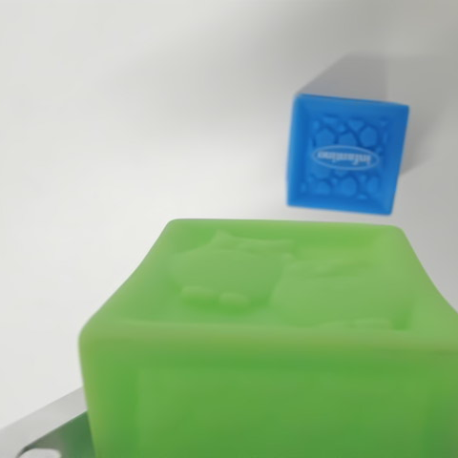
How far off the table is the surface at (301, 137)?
4.8 cm.

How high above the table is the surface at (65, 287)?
0.0 cm.

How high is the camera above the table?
28.1 cm.

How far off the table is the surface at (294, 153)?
4.8 cm.

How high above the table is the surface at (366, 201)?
4.9 cm.

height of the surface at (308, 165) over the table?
4.8 cm.

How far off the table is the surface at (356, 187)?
4.9 cm.

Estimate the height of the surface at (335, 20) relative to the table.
0.0 cm.

